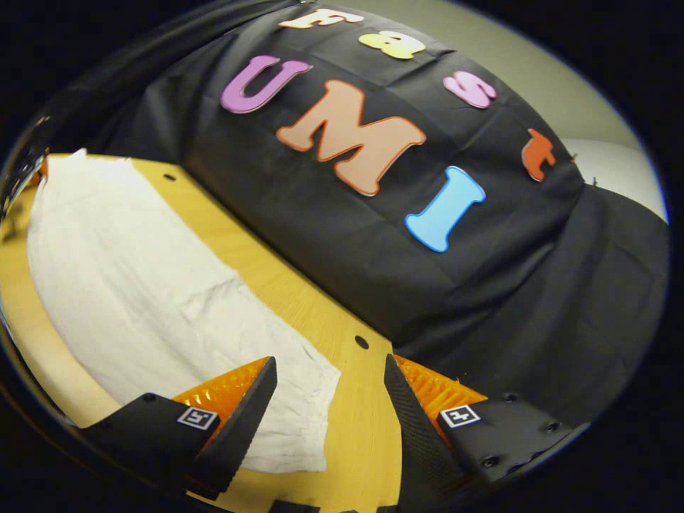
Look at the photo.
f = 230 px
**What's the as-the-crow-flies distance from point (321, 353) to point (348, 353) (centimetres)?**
9.6

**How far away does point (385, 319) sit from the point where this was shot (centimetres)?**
73.0

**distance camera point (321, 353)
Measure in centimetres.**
44.8

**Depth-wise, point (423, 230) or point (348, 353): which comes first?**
point (348, 353)

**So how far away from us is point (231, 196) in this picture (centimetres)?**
67.8

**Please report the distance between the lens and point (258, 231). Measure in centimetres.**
69.1

